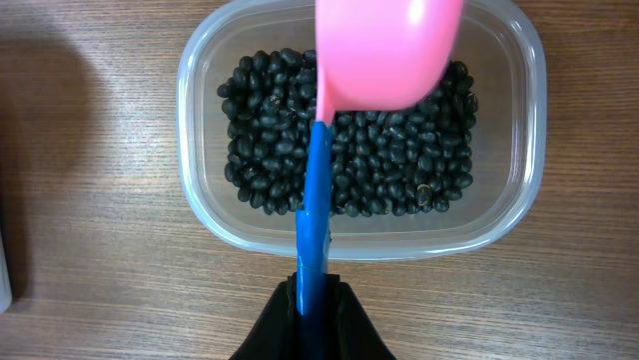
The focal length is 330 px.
How far away does the point at <112, 169> sit from the point where this was shot? Answer in a sentence.
The depth is 23.0 cm.
What distance separates the point at <381, 202> from the camera? Tell me briefly.
Estimated at 17.4 cm.
What distance separates the point at <112, 169> from the point at <140, 264>? Tell me briefly.
Approximately 7.1 cm.
